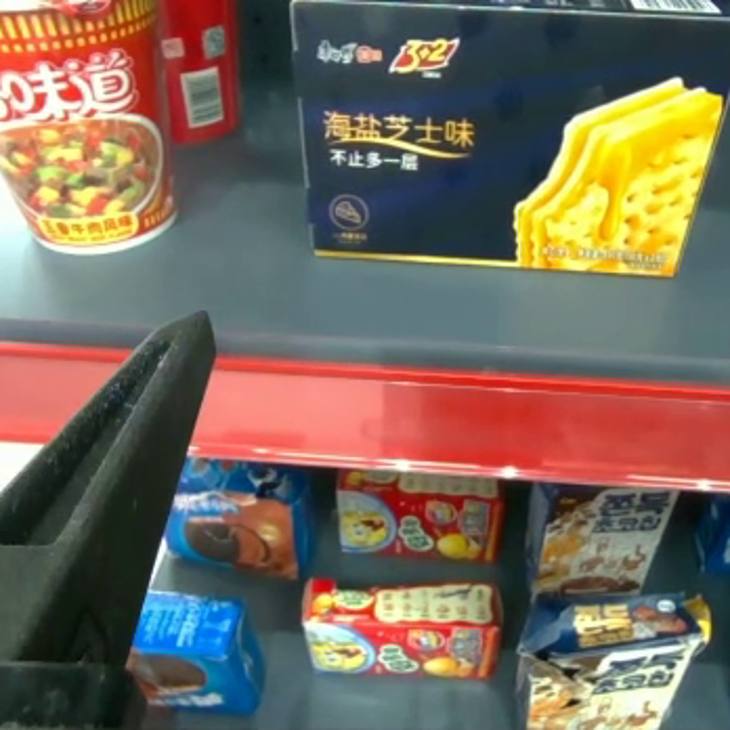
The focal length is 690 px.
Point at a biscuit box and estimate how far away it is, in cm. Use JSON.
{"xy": [512, 110], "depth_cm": 24.4}
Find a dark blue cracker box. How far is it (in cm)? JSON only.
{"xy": [196, 661], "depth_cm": 47.9}
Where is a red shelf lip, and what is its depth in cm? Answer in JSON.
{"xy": [596, 431], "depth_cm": 23.9}
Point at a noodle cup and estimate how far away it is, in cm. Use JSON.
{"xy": [51, 53], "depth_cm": 23.6}
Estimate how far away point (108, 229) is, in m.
0.29
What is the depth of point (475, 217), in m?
0.27
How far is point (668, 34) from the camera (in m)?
0.22
